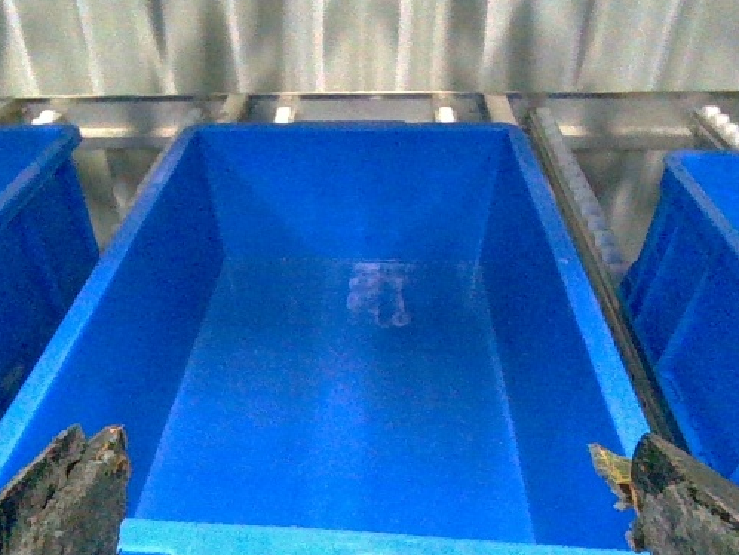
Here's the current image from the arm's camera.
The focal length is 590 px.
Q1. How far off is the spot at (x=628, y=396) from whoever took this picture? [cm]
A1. Maybe 34.9 cm.

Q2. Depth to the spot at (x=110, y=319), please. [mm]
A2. Close to 423 mm.

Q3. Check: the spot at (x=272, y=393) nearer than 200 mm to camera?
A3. Nope

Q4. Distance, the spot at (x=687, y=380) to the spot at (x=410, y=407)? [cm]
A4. They're about 23.8 cm apart.

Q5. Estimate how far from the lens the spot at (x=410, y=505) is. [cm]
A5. Estimated at 46.8 cm.

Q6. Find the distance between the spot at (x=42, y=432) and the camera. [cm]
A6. 32.8 cm from the camera.

